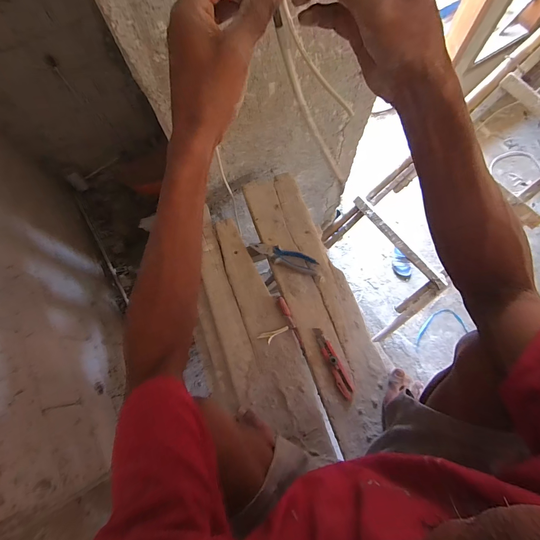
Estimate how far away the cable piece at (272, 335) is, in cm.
72.8
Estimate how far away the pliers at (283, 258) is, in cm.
78.2
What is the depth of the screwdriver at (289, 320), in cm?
74.4
